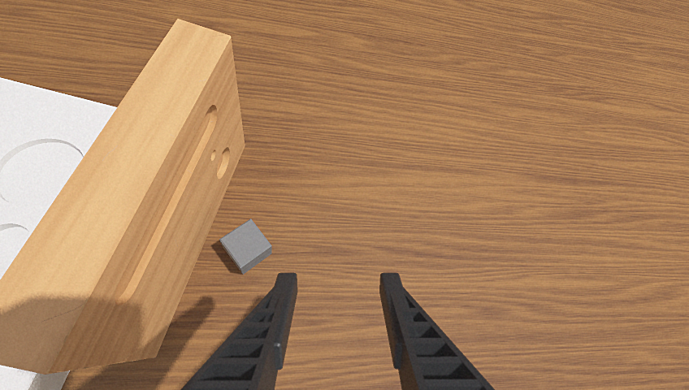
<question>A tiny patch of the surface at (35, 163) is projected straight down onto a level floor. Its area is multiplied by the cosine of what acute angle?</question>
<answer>0°</answer>
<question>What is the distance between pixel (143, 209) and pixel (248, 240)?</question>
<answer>10.1 cm</answer>
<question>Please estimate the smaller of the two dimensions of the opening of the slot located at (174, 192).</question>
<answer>2.1 cm</answer>
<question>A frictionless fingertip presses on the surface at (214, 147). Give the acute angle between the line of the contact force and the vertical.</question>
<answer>89°</answer>
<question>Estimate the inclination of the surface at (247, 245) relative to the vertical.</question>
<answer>90°</answer>
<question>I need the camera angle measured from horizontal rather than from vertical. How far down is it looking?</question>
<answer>63°</answer>
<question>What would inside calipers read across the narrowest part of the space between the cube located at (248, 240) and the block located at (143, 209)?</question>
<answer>1.6 cm</answer>
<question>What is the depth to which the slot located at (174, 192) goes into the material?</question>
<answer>0.4 cm</answer>
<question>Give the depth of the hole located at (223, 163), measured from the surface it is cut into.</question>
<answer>0.5 cm</answer>
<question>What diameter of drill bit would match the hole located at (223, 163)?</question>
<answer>2.6 cm</answer>
